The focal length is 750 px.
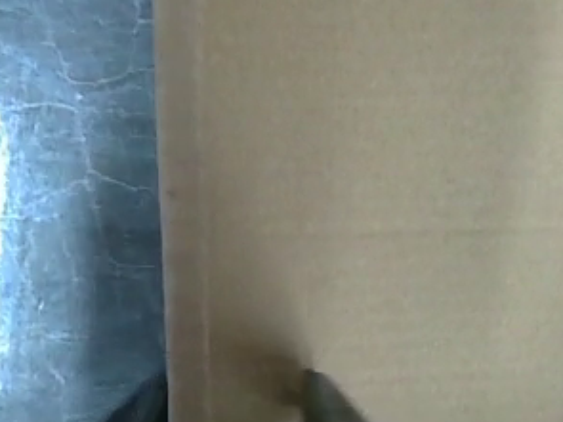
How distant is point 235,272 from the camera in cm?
14.5

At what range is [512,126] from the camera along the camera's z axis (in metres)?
0.15

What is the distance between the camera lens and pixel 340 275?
0.483 feet

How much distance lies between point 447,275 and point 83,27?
0.08 metres

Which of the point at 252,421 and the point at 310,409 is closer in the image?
the point at 310,409

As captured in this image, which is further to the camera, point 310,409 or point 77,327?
point 77,327

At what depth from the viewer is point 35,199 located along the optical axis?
14.0 centimetres

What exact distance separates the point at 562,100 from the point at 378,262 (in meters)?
0.05

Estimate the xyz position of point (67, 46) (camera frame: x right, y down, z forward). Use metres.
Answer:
(-0.039, -0.030, 0.138)

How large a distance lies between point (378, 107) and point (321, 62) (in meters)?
0.01

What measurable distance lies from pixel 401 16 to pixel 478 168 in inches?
1.27

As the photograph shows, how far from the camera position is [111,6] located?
139mm

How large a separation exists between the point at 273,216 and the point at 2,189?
51mm

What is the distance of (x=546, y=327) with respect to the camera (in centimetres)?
15.5

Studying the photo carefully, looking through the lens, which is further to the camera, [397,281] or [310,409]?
[397,281]

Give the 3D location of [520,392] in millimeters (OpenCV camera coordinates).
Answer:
(50, 38, 156)

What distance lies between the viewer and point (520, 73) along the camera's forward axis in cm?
14.7

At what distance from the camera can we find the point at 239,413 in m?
0.15

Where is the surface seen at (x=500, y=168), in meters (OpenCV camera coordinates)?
(0.042, -0.008, 0.149)

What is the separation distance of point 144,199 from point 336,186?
37mm

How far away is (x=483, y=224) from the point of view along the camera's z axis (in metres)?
0.15
